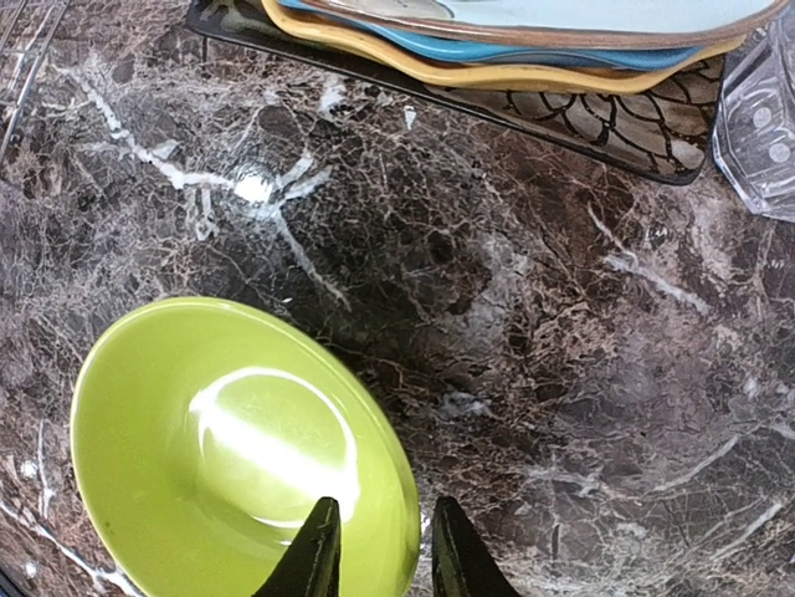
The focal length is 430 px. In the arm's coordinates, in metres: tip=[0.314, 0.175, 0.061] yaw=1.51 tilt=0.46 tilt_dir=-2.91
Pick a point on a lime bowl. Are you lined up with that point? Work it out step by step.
Lime bowl: at (230, 443)
Spot straight below the gripper: (389, 507)
Gap right in the picture ≈ -0.062 m
Gap up in the picture ≈ 0.000 m
Picture right, in the arm's axes = (cos(yaw), sin(yaw)) = (cos(1.51), sin(1.51)) = (0.061, 0.998)
Picture up, in the arm's axes = (-sin(yaw), cos(yaw)) = (-0.998, 0.061)
Move = gap right * picture right + gap up * picture up = -0.062 * (0.061, 0.998) + 0.000 * (-0.998, 0.061) = (-0.004, -0.062) m
Target = tip + move = (0.314, 0.175) + (-0.004, -0.062) = (0.310, 0.113) m
Distance to move = sqrt((-0.004)^2 + (-0.062)^2) = 0.062 m
Lined up (within 0.02 m)? 0.062 >= 0.02, so no
